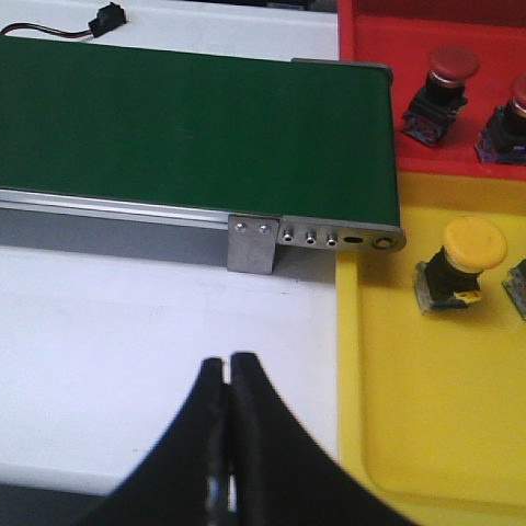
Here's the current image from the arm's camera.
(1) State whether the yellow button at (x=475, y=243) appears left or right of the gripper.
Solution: right
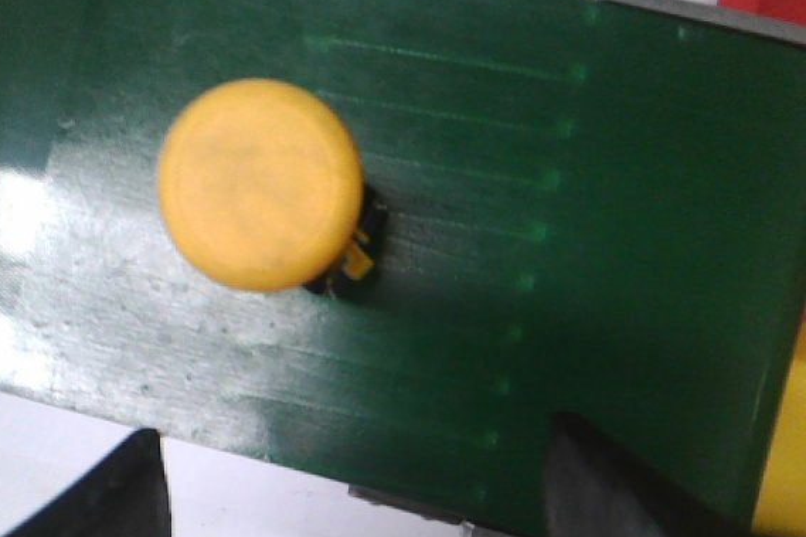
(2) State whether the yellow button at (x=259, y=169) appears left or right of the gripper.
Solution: left
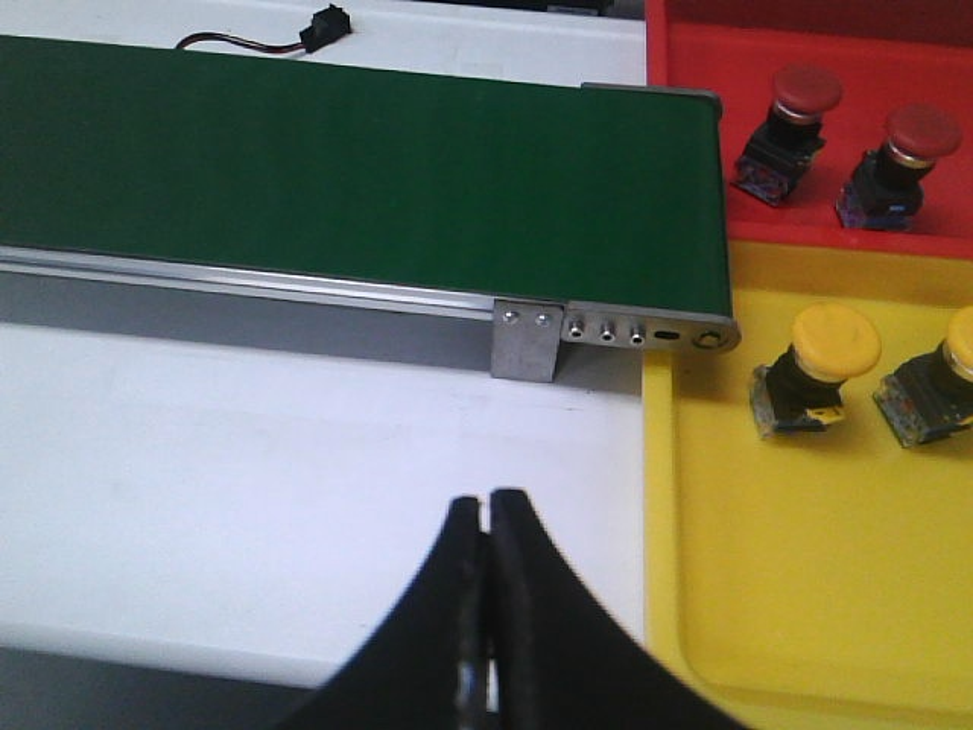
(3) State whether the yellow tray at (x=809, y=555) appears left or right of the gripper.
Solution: right
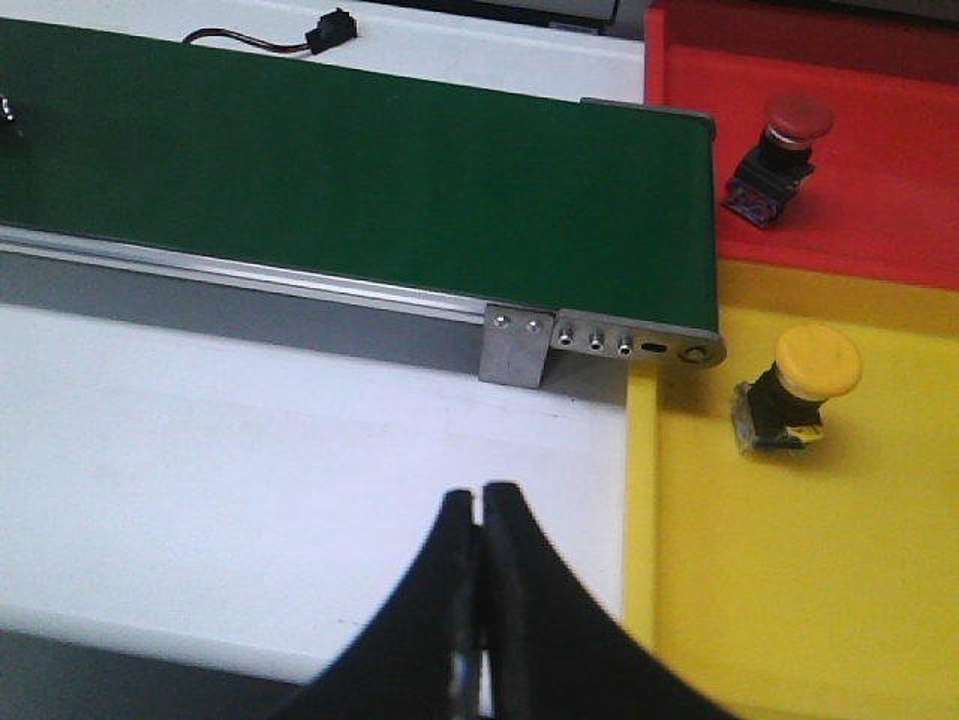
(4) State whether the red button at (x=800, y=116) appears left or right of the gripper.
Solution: right
